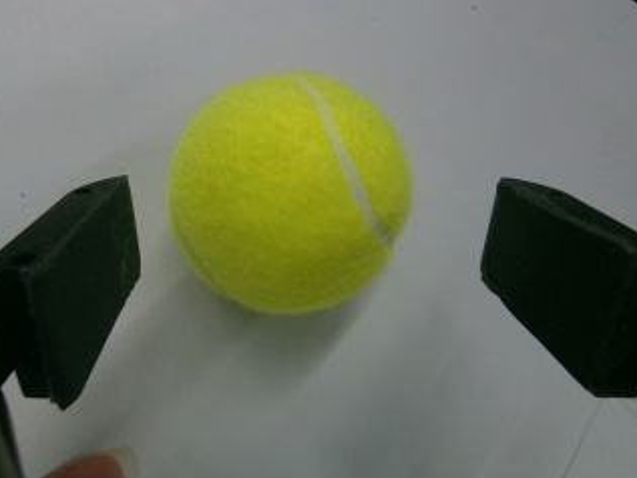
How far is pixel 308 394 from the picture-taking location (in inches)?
5.34

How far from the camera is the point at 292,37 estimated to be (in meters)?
0.199

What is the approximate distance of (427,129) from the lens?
0.650 feet

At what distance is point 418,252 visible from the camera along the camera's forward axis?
170 millimetres

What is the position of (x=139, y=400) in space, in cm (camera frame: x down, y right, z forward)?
(4.6, -5.1, 12.1)

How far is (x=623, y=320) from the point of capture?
0.242 ft

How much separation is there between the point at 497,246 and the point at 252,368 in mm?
79

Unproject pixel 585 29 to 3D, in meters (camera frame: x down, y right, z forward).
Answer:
(-0.124, 0.156, 0.268)

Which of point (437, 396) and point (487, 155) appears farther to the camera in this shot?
point (487, 155)

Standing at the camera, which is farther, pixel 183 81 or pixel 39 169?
pixel 183 81

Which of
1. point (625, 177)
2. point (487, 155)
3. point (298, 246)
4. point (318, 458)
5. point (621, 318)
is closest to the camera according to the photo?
point (621, 318)

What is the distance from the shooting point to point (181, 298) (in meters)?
0.136

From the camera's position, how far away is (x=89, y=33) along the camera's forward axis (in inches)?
6.65

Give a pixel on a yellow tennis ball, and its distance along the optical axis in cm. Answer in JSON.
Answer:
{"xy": [290, 189], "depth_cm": 9.7}

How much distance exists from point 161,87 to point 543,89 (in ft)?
0.625

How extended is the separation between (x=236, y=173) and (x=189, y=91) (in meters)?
0.091

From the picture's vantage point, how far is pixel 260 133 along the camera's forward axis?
0.323 ft

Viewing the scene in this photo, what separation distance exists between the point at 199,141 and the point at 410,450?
0.367 feet
